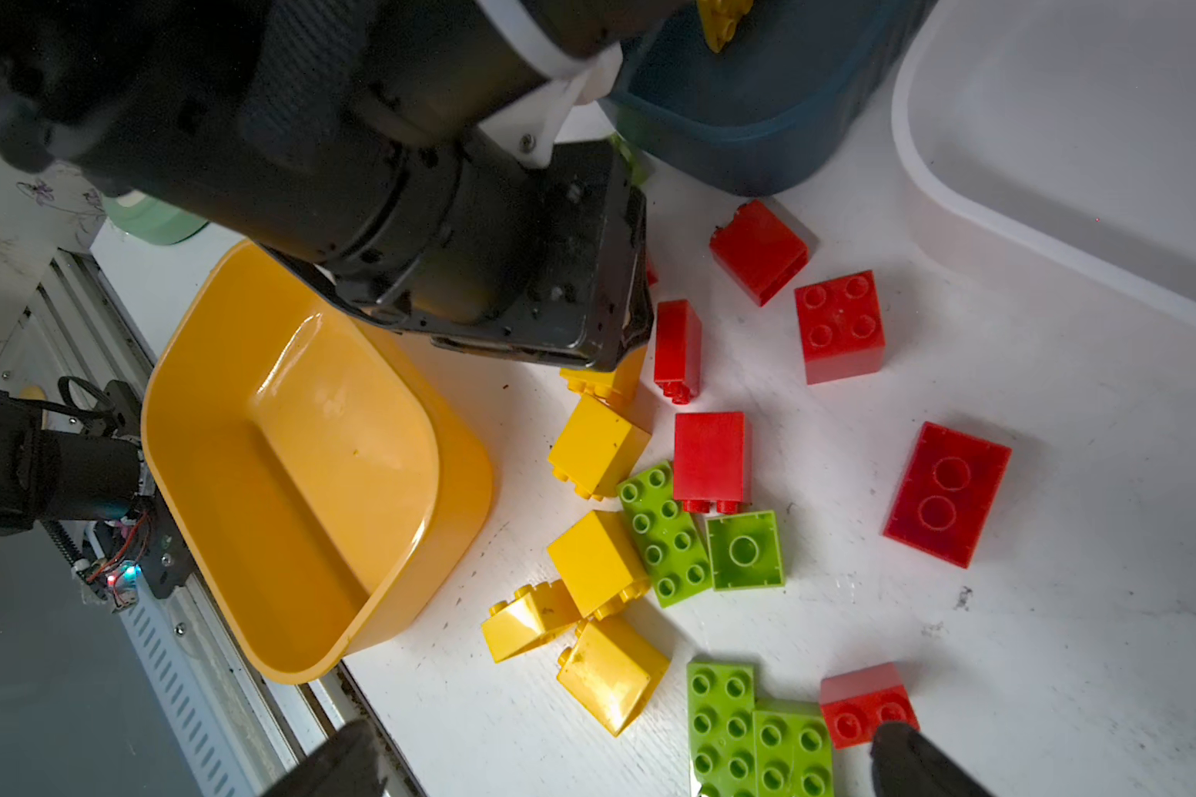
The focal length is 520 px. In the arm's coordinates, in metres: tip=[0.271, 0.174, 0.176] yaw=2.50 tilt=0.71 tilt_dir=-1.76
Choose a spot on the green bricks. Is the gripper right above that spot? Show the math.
Green bricks: at (792, 785)
Where the gripper would land: (738, 623)
Gap right in the picture ~ 0.022 m
Gap up in the picture ~ -0.060 m
Picture right, in the arm's axes = (cos(yaw), sin(yaw)) = (cos(2.50), sin(2.50)) = (-0.801, 0.598)
Picture up, in the arm's axes = (-sin(yaw), cos(yaw)) = (-0.598, -0.801)
Move = gap right * picture right + gap up * picture up = 0.022 * (-0.801, 0.598) + (-0.060) * (-0.598, -0.801) = (0.018, 0.061) m
New position = tip + move = (0.271, 0.174) + (0.018, 0.061) = (0.289, 0.235) m
Distance to move = sqrt(0.018**2 + 0.061**2) = 0.064 m
Lined up (within 0.02 m)? 0.064 >= 0.02, so no
